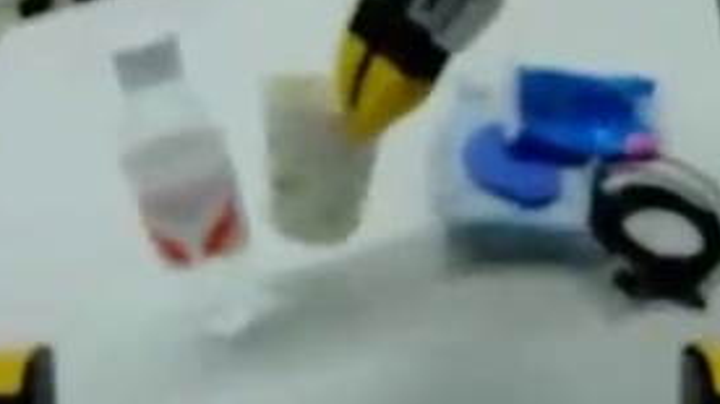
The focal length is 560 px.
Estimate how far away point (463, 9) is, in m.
0.233
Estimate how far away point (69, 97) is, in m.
0.628
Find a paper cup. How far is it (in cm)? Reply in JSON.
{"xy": [314, 165], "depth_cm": 28.4}
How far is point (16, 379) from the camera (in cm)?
7.1
